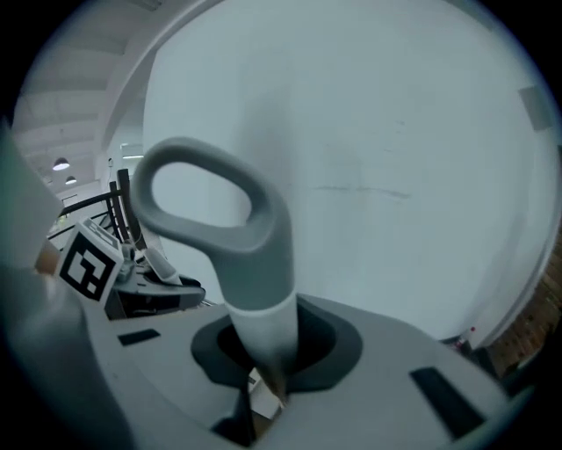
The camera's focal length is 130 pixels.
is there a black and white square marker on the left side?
yes, there's a black and white marker on the left.
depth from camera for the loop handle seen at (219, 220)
approx. 51.8 centimeters
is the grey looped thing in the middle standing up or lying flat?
standing up, tilted a bit
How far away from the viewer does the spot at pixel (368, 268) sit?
approx. 38.7 centimeters
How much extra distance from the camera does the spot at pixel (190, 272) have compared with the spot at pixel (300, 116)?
approx. 42.8 centimeters
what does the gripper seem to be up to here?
possibly handling a grey looped object
